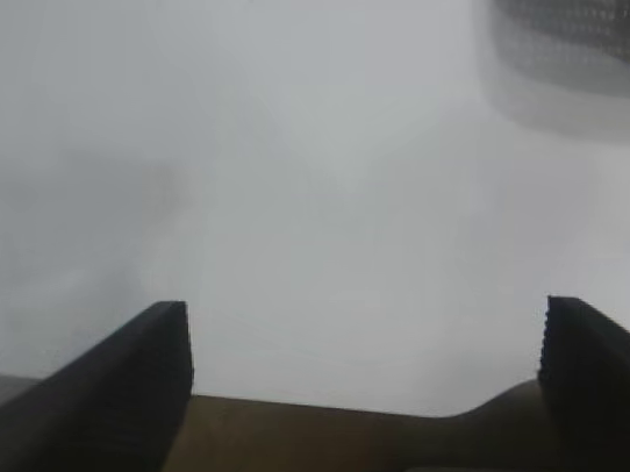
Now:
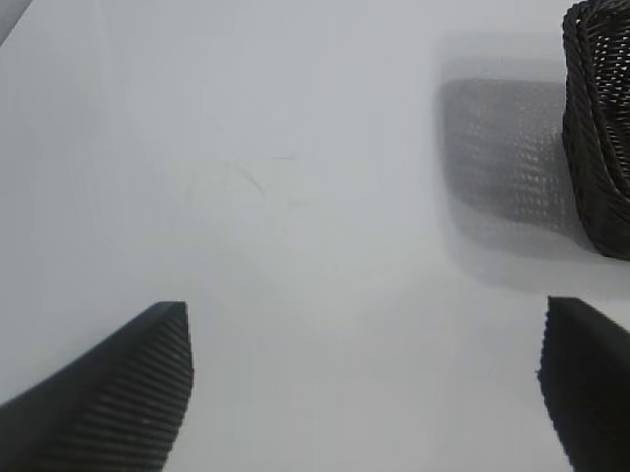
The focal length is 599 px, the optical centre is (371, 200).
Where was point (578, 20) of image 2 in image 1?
out of view
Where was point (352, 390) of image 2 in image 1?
[361, 248]
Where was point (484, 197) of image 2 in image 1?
[534, 7]
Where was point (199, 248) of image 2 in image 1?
[177, 68]
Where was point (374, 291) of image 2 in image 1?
[390, 131]
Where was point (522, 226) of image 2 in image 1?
[578, 49]
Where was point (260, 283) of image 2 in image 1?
[254, 117]
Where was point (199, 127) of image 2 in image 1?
out of view
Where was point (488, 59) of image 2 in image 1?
out of view
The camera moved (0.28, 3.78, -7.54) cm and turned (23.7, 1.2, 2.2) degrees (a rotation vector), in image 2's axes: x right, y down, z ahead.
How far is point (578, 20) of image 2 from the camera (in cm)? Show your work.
Match in image 1: out of view, so can't triangulate
Estimated depth: about 43.1 cm
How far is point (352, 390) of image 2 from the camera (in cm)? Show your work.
Match in image 1: (361, 248)
Lens distortion: small
With the camera's turn undone = (361, 248) rotated by (-23.7, -1.2, -2.2) degrees = (353, 523)
Disparity in y = 523 - 390 = 133 px
Pixels from centre = 523 - 200 = 323 px
Depth = (focal length * move down - pixels from centre * move ahead) / disparity = (599 * 3.78 - 323 * (-7.54)) / 133 = (2264.22 - (-2435.42)) / 133 = 4699.64 / 133 = 35.3 cm
